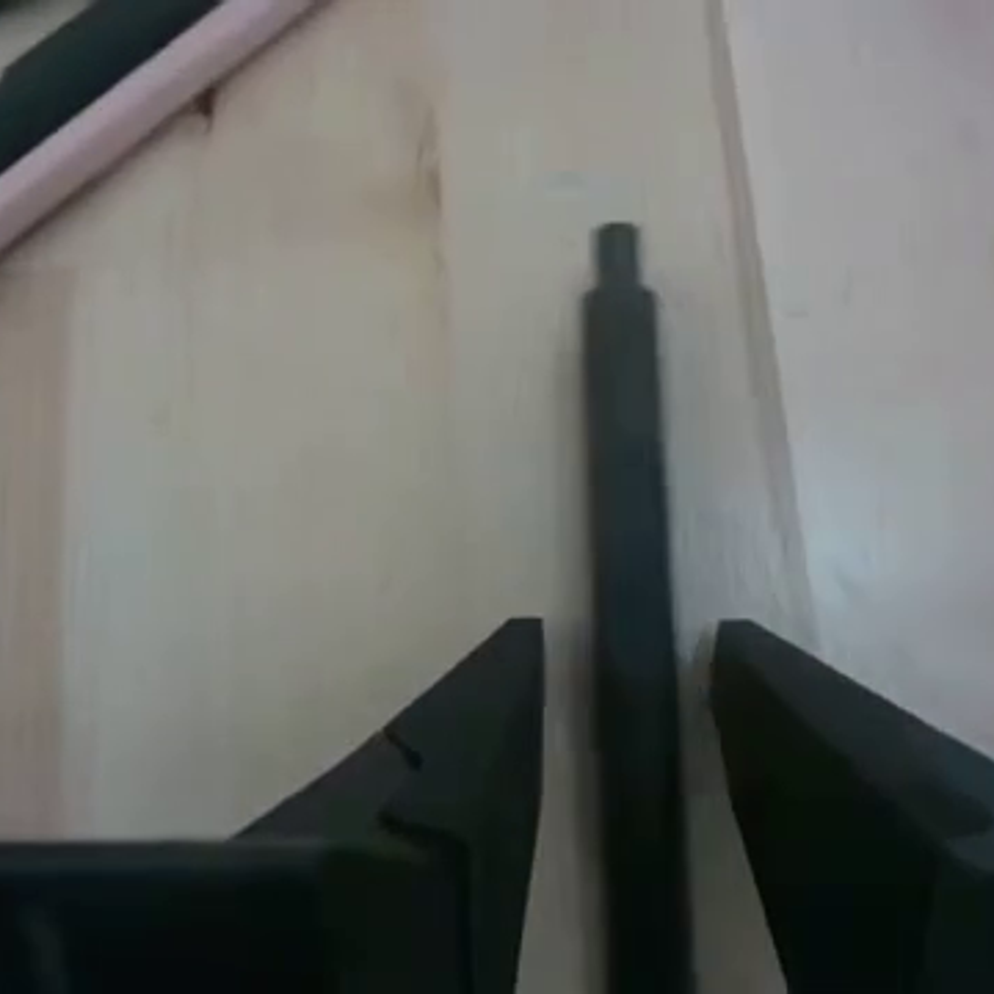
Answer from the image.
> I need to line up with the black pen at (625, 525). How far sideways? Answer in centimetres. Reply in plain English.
The side offset from the fingertips to the black pen works out to 0.2 cm to the left.
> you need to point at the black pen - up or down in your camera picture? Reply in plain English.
To aim directly at the black pen, the end effector must shift, in its own camera frame, up.
